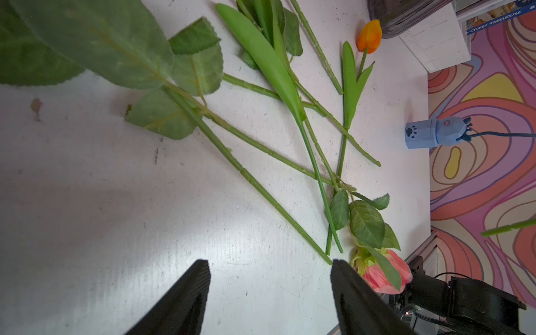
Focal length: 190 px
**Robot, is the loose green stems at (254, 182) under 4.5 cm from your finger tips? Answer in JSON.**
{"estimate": false}

